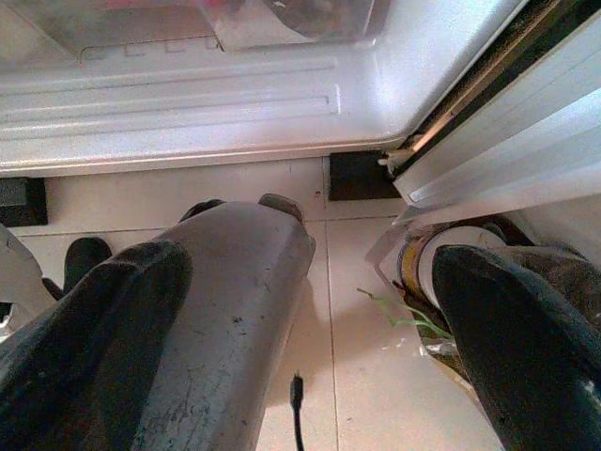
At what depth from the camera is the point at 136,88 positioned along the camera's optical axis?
40.2 cm

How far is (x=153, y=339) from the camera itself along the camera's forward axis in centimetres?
8.0

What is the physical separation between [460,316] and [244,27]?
35.5 cm

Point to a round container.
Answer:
[423, 270]

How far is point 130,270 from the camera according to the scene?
7.3cm

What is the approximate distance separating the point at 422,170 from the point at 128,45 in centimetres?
32.1

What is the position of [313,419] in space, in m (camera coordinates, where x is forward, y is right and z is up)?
(0.575, 0.019, -0.301)

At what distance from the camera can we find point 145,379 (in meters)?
0.08

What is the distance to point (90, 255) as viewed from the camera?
1.670ft

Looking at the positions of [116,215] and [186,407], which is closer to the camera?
[186,407]

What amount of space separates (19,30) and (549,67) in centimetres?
47.6

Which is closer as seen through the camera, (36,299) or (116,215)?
(36,299)

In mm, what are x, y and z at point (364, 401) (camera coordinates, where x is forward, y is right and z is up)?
(569, 96, -271)

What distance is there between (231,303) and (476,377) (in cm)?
7.0

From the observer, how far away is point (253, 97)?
1.312 ft

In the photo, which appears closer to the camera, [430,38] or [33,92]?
[430,38]

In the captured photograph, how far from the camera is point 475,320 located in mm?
84

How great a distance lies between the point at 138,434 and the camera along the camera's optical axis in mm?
77
